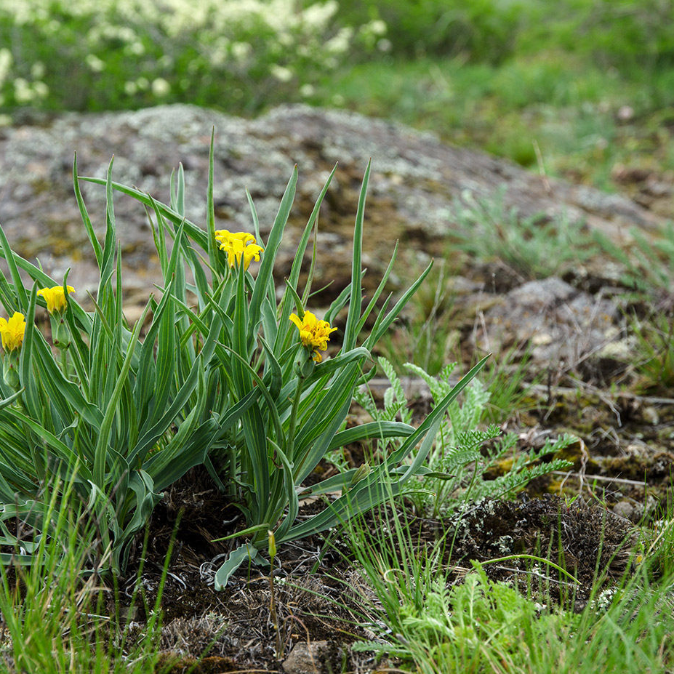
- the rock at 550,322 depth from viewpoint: 78 cm
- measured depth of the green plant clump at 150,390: 47 cm
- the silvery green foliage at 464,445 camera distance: 49 cm
